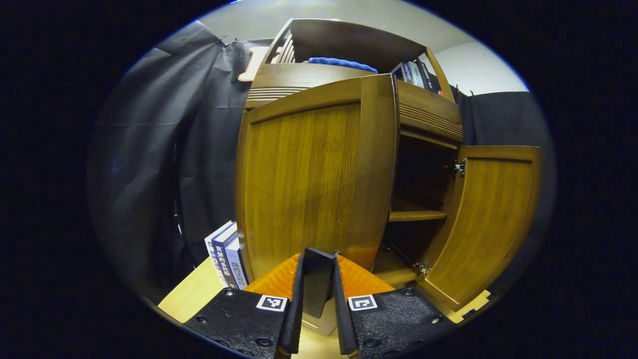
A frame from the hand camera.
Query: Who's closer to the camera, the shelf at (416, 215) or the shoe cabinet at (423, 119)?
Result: The shoe cabinet.
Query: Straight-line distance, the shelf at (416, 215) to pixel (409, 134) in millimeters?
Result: 222 mm.
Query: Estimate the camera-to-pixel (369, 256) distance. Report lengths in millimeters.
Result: 137 mm.
